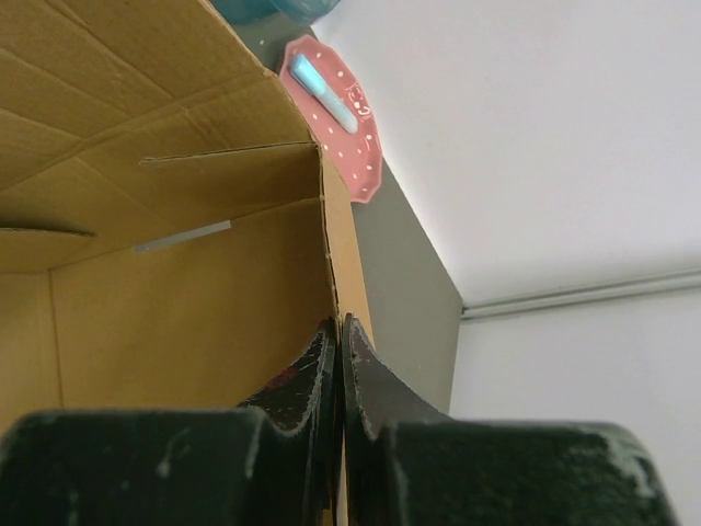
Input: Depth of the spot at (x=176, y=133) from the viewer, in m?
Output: 0.147
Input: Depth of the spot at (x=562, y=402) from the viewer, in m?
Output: 0.632
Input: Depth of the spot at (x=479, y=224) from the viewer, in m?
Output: 0.713
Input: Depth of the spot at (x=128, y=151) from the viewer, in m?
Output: 0.155
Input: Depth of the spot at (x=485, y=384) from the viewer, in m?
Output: 0.722
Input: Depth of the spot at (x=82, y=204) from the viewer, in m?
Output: 0.185
